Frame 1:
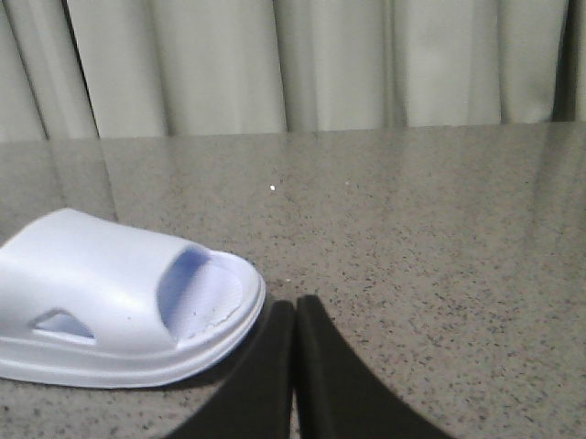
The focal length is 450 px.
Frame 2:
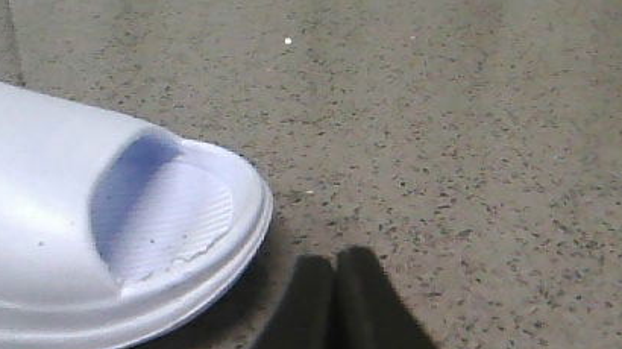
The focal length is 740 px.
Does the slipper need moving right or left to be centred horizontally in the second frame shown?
Right
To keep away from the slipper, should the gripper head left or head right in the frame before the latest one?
Right
